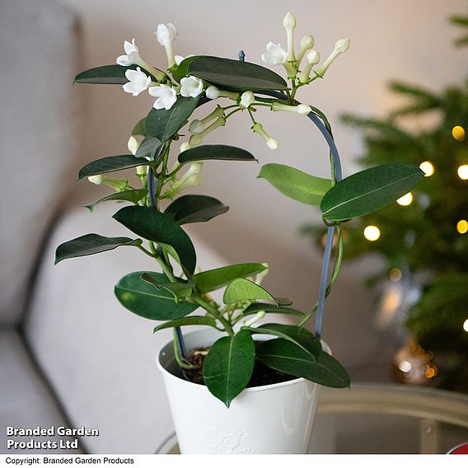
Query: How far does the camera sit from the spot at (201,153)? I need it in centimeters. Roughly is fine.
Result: 82 cm
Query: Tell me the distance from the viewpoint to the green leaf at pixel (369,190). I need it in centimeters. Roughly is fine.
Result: 77 cm
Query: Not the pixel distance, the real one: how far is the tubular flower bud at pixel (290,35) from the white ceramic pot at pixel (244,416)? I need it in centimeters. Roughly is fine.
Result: 30 cm
